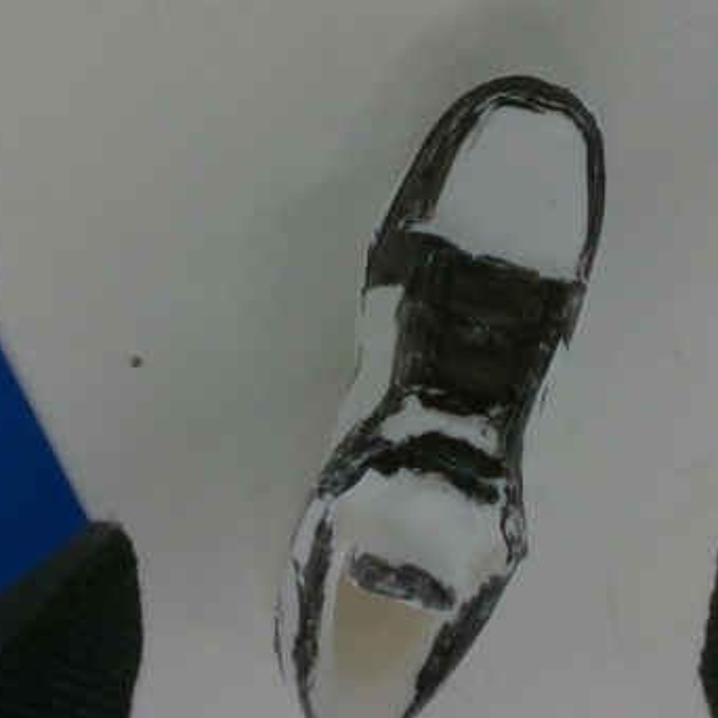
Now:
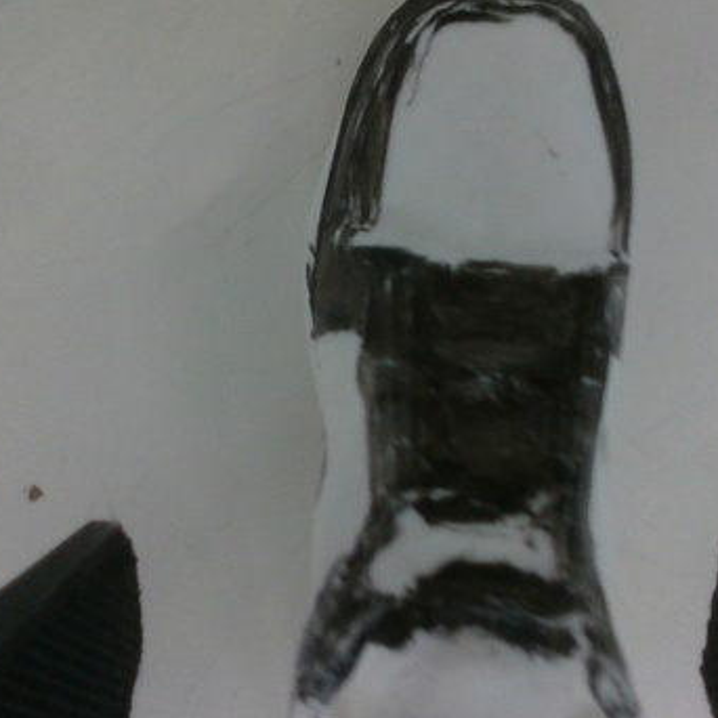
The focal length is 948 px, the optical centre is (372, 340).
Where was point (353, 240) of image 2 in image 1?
[412, 227]
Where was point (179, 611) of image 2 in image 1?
[215, 473]
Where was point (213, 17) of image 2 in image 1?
[345, 64]
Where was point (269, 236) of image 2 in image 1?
[346, 219]
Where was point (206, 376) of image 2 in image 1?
[277, 308]
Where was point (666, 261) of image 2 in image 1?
[613, 300]
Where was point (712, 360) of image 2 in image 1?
[630, 376]
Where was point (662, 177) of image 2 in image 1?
[622, 242]
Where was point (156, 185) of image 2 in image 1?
[277, 167]
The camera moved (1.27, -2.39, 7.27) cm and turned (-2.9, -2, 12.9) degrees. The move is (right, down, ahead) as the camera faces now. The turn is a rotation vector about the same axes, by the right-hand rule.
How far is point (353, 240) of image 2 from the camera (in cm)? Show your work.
In image 1: (412, 227)
Lens distortion: small
Corrected for the turn = (412, 227) rotated by (2.9, 2, -12.9) degrees = (413, 168)
Shift in y = 168 - 240 = -72 px
Pixels from centre = 168 - 340 = -172 px
Depth = (focal length · move down - pixels from centre · move ahead) / shift = (948 · (-2.39) - (-172) · 7.27) / (-72) = (-2265.72 - (-1250.44)) / (-72) = -1015.28 / (-72) = 14.1 cm
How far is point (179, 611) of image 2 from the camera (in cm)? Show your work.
In image 1: (215, 473)
Lens distortion: small
Corrected for the turn = (215, 473) rotated by (2.9, 2, -12.9) degrees = (277, 452)
Shift in y = 452 - 611 = -159 px
Pixels from centre = 452 - 340 = 112 px
Depth = (focal length · move down - pixels from centre · move ahead) / shift = (948 · (-2.39) - 112 · 7.27) / (-159) = (-2265.72 - 814.24) / (-159) = -3079.96 / (-159) = 19.4 cm
